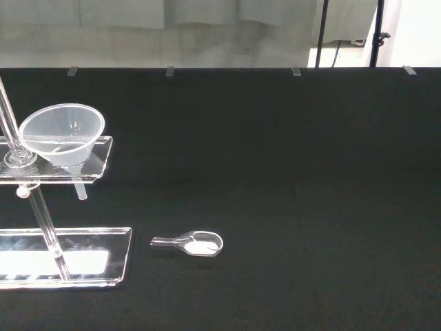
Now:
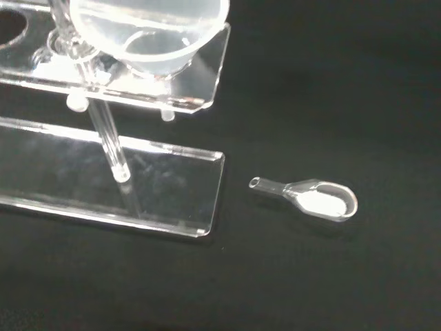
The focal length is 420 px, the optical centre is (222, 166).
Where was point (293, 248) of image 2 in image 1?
[183, 279]
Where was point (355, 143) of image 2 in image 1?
[222, 207]
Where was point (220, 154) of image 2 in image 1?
[129, 228]
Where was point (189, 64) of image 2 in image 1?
[88, 158]
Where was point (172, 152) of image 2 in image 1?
[93, 232]
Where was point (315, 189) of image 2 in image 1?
[193, 237]
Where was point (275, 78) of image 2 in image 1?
[165, 175]
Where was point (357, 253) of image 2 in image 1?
[227, 274]
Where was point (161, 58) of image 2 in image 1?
[69, 154]
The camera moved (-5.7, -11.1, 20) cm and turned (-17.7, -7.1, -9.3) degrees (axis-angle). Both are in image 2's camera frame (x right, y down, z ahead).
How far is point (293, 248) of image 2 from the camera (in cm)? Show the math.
In image 1: (183, 279)
Lens distortion: small
Corrected for the turn = (183, 279) rotated by (17.7, 7.1, 9.3) degrees = (229, 144)
Shift in y = 144 - 248 = -104 px
Pixels from centre = 144 - 166 = -22 px
Depth = (focal length * move down - pixels from centre * move ahead) / shift = (420 * (-11.1) - (-22) * 20) / (-104) = (-4662 - (-440)) / (-104) = -4222 / (-104) = 40.6 cm
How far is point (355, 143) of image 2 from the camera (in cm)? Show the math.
In image 1: (222, 207)
Lens distortion: small
Corrected for the turn = (222, 207) rotated by (17.7, 7.1, 9.3) degrees = (279, 80)
Shift in x = 279 - 355 = -76 px
Pixels from centre = 279 - 222 = 57 px
Depth = (focal length * move right - pixels from centre * move ahead) / shift = (420 * (-5.7) - 57 * 20) / (-76) = (-2394 - 1140) / (-76) = -3534 / (-76) = 46.5 cm
